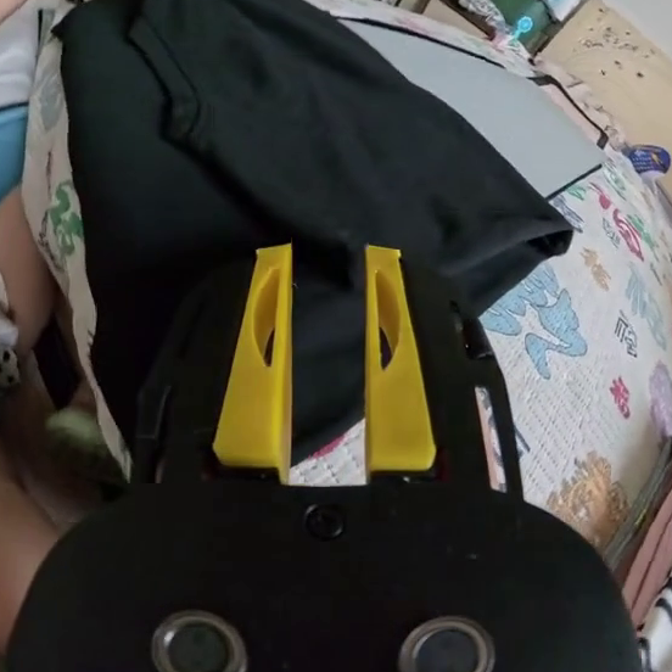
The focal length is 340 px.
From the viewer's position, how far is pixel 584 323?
0.465 meters

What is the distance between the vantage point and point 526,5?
1.570m

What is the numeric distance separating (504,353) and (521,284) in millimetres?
126

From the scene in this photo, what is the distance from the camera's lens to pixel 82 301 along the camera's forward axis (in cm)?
31.2

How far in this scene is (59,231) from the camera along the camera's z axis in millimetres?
336

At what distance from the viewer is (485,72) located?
0.905 meters

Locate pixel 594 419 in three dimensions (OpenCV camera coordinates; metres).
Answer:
(0.345, 0.131, 0.388)

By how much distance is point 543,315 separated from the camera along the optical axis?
0.430 meters

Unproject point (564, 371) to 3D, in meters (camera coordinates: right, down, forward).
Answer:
(0.302, 0.061, 0.403)

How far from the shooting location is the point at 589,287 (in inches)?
20.41

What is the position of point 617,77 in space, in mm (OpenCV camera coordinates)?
(2328, -1897, 1630)

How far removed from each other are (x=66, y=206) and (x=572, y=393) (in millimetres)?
685

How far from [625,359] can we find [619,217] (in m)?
0.616

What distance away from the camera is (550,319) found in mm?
434

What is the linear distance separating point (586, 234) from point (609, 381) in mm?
360

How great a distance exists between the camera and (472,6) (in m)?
1.687

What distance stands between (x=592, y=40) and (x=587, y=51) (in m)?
0.120

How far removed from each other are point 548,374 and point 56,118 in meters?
0.801
